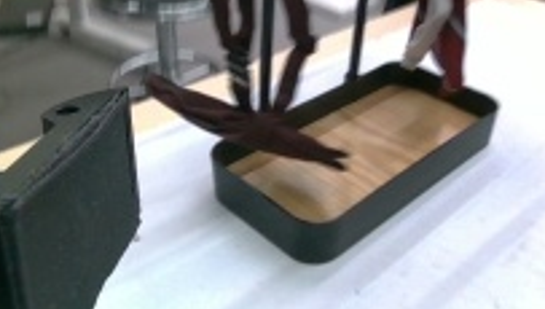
Along the camera's viewing axis, the tray near [328, 221] is 307 mm out.
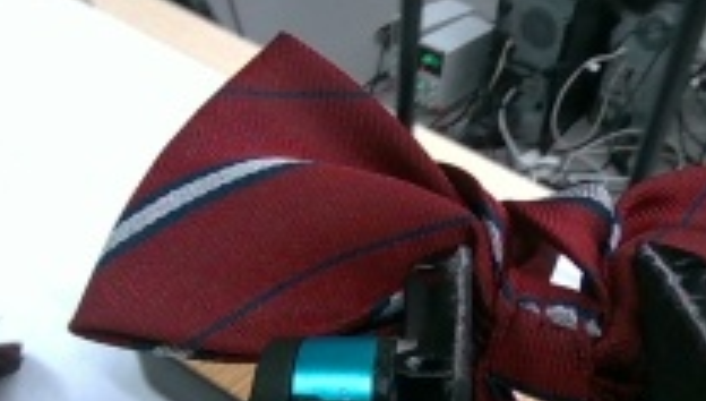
Along the camera's viewing axis, the surface at [28, 8] is 533 mm out.
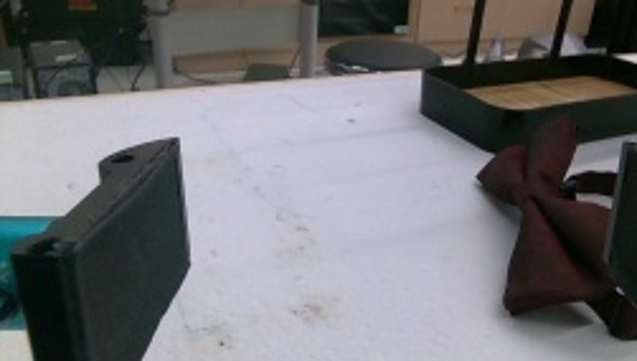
Along the camera's viewing axis, the surface at [323, 13] is 2799 mm out.
